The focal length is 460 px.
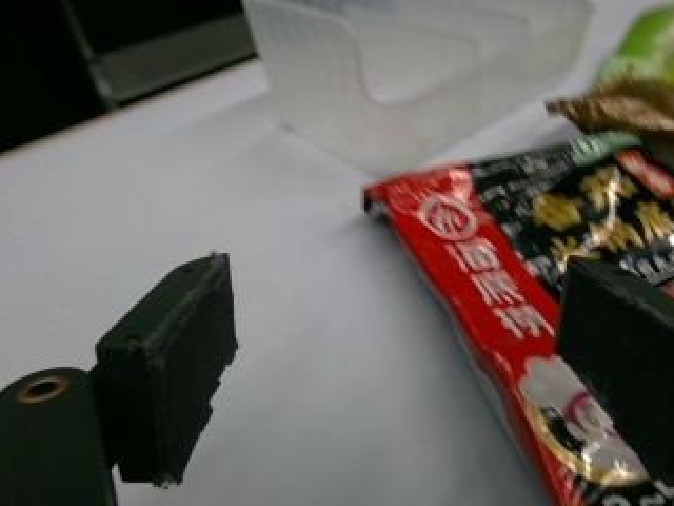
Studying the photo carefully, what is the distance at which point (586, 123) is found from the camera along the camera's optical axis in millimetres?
259

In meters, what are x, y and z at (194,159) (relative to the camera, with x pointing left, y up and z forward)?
(0.097, 0.064, 0.316)

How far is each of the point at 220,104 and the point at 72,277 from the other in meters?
0.20

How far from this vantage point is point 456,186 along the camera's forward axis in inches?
8.61

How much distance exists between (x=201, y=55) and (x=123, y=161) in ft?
5.28

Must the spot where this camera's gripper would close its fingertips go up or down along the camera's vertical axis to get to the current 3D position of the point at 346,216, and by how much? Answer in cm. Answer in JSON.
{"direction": "up", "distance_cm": 2.8}

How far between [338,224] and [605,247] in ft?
0.43

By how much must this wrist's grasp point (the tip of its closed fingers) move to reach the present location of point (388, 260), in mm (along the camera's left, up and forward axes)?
(-12, 4, 115)

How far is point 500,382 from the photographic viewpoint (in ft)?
0.46

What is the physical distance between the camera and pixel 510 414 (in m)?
0.14

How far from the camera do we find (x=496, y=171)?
0.737ft

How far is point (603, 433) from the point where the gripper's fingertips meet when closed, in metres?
0.07

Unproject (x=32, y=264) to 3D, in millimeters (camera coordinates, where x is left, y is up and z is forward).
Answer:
(164, -6, 252)

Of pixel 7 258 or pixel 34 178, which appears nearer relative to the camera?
pixel 7 258

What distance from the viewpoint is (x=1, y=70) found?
117.4 cm

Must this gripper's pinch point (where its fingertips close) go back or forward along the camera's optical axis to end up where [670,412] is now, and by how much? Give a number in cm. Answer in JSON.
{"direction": "back", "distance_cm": 4.9}

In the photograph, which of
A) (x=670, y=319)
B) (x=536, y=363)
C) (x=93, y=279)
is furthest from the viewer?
(x=93, y=279)

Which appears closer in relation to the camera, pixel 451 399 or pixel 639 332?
pixel 639 332

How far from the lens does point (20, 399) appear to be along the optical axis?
0.06 m

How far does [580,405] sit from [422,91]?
0.583 feet

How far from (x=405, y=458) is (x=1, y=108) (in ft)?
4.90

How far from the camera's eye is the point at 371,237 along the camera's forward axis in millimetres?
242

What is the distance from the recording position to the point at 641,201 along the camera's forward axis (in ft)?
0.64

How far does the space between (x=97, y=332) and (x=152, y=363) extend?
16.9 centimetres

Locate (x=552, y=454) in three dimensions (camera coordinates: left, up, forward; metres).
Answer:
(-0.058, -0.054, 0.120)

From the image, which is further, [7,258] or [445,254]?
[7,258]

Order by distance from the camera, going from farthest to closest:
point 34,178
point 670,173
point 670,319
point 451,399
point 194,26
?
point 194,26, point 34,178, point 670,173, point 451,399, point 670,319
